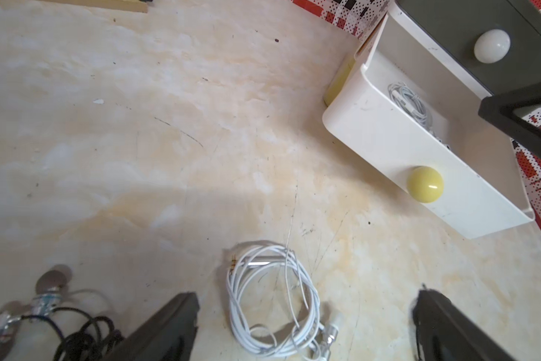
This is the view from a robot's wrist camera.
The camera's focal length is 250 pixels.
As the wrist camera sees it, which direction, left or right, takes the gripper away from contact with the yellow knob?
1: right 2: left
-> 2
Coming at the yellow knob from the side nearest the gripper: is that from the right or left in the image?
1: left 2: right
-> 1
